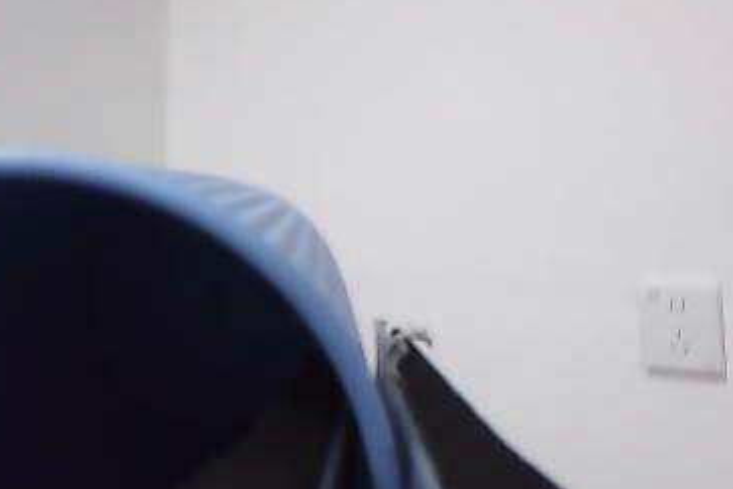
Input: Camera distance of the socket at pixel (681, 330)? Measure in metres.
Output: ~0.960 m
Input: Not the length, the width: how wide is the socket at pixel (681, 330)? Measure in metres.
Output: ~0.088 m
